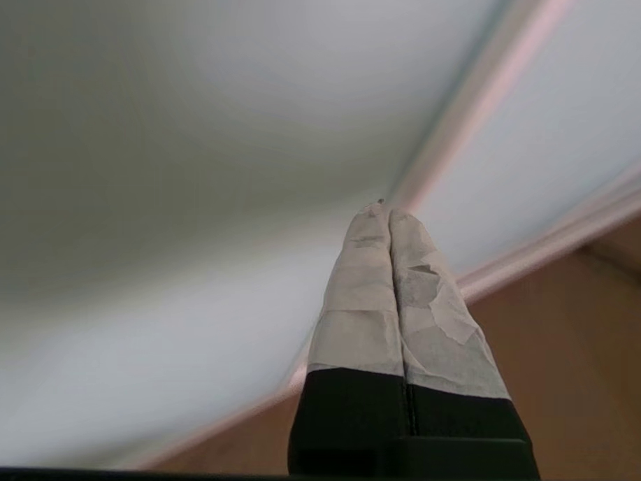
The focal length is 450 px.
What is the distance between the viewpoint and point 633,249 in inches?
44.40

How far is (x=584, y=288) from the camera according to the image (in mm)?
1058

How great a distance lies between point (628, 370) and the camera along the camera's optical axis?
98.1 cm

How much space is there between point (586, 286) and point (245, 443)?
0.857 meters

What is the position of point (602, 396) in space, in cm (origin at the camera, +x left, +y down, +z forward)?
(-61.4, 34.1, 94.4)

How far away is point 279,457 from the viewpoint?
772mm

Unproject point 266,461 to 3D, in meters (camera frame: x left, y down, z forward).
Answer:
(0.091, 0.378, 0.770)

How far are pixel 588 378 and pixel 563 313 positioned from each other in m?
0.149

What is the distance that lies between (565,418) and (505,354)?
17.5 centimetres

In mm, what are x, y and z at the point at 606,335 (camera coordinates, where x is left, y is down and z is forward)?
(-667, 221, 1013)

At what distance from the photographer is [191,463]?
74.3 cm

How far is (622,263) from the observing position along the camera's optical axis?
1.103m

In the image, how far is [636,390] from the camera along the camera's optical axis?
96.2 centimetres

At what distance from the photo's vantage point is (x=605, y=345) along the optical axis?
1000 millimetres

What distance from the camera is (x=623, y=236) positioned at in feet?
3.742
